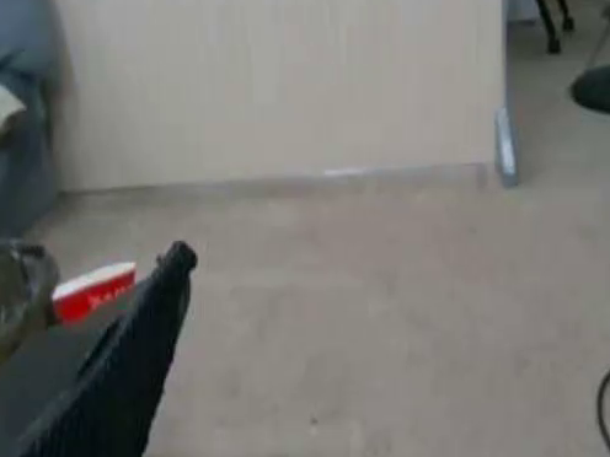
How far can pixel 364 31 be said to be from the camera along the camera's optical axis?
1482 millimetres

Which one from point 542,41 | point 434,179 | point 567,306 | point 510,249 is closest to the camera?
point 567,306

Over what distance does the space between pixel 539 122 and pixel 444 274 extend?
31.68 inches

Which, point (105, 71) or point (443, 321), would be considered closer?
point (443, 321)

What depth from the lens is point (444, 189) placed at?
140.7cm

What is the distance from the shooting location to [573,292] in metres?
0.974

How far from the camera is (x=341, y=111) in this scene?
1.547 m

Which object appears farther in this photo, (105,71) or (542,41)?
(542,41)

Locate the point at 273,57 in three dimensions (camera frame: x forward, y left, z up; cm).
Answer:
(154.2, 6.9, 31.5)

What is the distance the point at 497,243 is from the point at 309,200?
49.3 cm

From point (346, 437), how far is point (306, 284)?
38.0 cm

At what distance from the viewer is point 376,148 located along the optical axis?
1555mm

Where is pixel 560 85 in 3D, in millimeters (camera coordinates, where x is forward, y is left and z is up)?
(1984, -875, 373)

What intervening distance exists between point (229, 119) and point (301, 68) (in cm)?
21.7

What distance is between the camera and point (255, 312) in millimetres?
1112

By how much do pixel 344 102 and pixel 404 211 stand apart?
0.305 metres

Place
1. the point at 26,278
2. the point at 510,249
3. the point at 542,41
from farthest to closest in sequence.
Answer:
the point at 542,41
the point at 510,249
the point at 26,278

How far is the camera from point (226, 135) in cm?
162.4

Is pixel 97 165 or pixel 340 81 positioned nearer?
pixel 340 81

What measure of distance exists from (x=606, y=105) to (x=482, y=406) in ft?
3.931

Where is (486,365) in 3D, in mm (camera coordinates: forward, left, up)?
(866, -272, -154)

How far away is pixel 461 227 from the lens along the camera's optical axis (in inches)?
48.88

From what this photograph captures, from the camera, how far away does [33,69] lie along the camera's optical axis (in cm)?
157.5
